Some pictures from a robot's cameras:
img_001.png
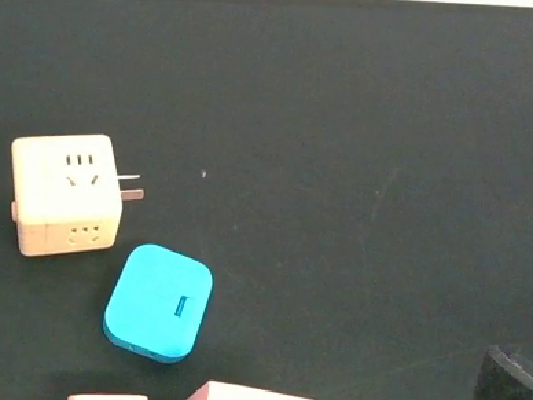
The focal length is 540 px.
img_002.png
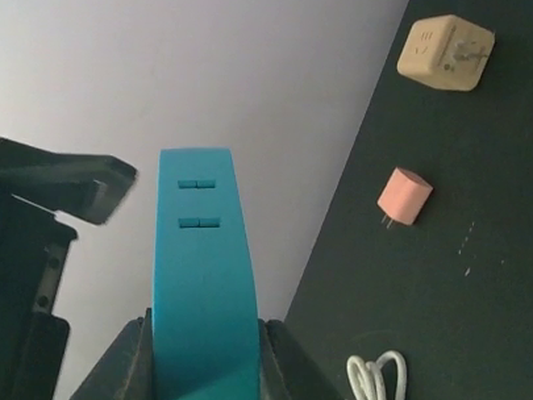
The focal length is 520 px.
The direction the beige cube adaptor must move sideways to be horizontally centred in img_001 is right.
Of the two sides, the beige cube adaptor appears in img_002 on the right.
